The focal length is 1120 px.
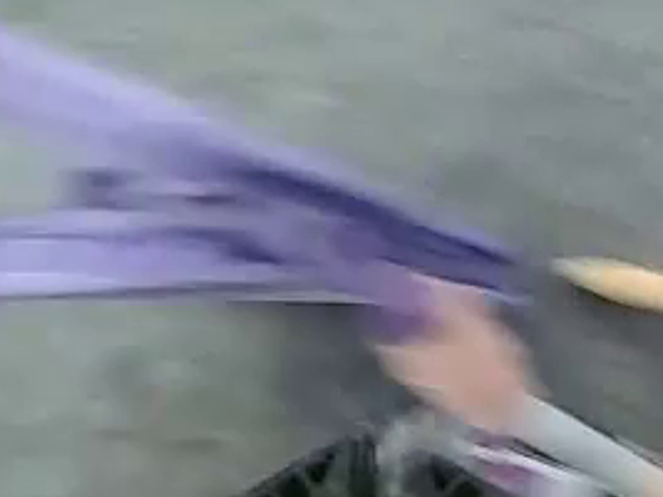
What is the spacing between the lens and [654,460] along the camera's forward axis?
0.941ft

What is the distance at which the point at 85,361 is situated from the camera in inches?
13.91

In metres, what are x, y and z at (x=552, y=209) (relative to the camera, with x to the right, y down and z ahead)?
(0.068, -0.012, 0.341)

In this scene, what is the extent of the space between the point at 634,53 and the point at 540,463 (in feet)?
0.506

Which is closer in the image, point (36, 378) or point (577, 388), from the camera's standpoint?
point (577, 388)

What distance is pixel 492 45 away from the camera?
1.270 feet

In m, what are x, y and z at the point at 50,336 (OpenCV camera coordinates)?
(-0.087, 0.028, 0.362)

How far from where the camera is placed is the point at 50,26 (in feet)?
1.474

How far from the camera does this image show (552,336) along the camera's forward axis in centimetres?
31.6

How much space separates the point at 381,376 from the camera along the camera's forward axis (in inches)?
12.70

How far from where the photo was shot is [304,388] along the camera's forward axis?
12.88 inches

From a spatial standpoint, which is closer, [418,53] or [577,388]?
[577,388]

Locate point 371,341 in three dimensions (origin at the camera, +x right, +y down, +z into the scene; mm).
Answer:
(12, 27, 329)

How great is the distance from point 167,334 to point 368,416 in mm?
73

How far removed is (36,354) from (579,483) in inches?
6.86

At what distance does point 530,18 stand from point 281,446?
17.5 cm

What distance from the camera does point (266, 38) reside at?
0.417m

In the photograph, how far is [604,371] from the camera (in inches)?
12.02

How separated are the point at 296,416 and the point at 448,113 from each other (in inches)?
4.63
